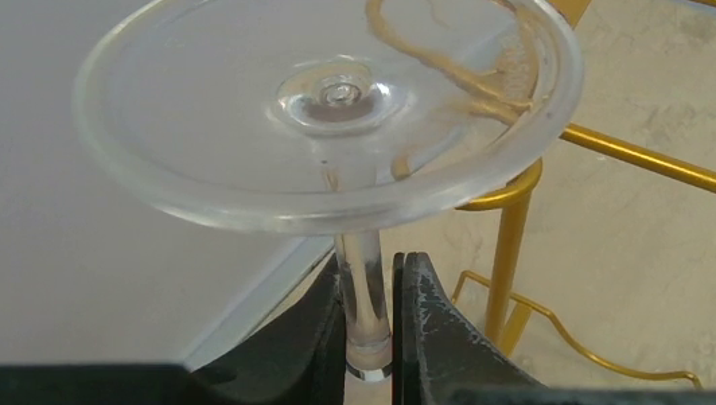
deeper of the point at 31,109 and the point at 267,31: point at 31,109
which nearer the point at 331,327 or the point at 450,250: point at 331,327
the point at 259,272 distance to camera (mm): 497
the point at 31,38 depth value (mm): 255
